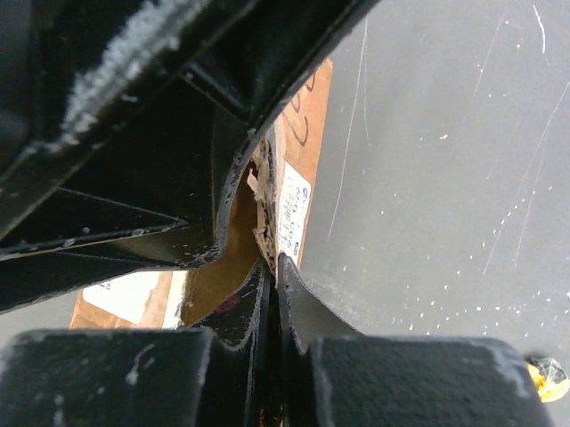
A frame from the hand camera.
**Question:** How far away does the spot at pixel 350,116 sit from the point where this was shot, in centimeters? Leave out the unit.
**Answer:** 24.9

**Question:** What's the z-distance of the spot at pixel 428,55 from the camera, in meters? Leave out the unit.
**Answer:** 0.265

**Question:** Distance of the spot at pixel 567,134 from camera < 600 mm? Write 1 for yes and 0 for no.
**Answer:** 1

